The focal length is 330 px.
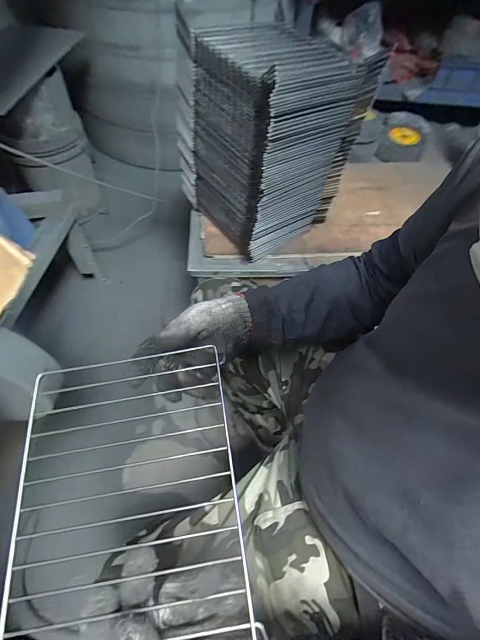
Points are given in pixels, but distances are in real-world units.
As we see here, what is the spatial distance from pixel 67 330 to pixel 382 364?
1.199m

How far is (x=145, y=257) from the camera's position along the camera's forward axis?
1389mm

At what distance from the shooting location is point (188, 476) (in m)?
0.909

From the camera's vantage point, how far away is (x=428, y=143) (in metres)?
1.022

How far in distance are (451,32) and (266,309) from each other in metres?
2.483

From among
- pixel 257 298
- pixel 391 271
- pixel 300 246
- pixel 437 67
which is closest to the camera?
pixel 391 271

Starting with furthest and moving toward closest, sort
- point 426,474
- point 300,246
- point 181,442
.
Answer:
point 181,442
point 300,246
point 426,474

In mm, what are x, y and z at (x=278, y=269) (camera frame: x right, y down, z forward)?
(88, -117, 762)

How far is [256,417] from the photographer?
0.784 m

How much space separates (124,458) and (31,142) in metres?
1.127

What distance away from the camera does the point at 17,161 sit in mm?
1175

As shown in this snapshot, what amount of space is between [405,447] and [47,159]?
145.4cm

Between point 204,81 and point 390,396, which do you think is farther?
point 204,81

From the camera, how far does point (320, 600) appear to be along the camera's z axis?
40.0 centimetres

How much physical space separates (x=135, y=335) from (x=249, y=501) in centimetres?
103.2

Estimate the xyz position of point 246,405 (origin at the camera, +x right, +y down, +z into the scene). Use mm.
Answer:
(15, 201, 786)

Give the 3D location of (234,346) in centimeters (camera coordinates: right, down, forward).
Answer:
(-0.8, 3.6, 44.3)

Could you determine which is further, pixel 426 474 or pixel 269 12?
pixel 269 12

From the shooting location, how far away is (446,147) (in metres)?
1.018

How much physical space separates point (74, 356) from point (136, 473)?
0.553m

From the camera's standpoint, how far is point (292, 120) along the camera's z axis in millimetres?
516

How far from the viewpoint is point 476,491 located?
215 mm

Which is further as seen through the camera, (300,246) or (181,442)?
(181,442)
